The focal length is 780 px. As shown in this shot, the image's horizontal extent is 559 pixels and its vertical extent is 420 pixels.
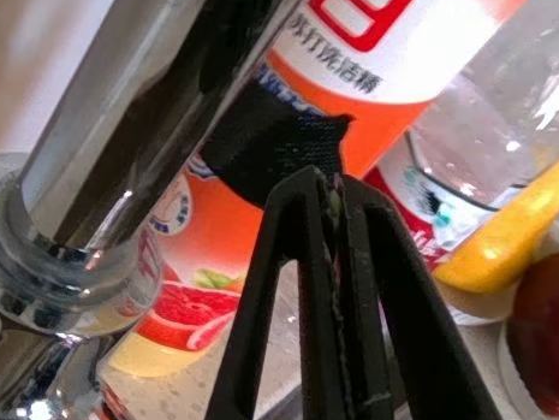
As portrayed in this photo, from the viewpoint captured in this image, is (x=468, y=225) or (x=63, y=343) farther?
(x=468, y=225)

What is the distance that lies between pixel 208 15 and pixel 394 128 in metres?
0.099

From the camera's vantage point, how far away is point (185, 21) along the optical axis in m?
0.112

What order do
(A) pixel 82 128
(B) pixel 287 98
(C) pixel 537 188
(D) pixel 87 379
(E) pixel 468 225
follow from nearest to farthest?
(A) pixel 82 128 < (D) pixel 87 379 < (B) pixel 287 98 < (E) pixel 468 225 < (C) pixel 537 188

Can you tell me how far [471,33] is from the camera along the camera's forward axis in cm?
18.4

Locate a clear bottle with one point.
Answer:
[541,84]

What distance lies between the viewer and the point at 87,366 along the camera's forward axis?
0.486 feet

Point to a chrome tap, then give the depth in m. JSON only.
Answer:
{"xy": [61, 193], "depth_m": 0.132}

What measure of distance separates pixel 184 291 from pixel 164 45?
129mm

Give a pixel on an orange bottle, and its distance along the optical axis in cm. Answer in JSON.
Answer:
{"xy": [375, 27], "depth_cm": 18.0}

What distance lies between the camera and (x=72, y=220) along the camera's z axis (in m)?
0.134

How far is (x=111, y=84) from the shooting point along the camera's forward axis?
0.120 metres

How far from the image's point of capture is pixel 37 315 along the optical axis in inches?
5.34

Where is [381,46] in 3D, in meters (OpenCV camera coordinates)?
(0.024, -0.038, 0.182)

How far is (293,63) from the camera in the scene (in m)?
0.191

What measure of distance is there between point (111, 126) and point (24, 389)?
57 millimetres

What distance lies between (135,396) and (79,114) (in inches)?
6.17

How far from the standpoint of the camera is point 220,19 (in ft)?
0.368

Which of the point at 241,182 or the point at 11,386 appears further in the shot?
the point at 241,182

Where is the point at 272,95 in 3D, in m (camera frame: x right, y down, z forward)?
(-0.002, -0.029, 0.196)
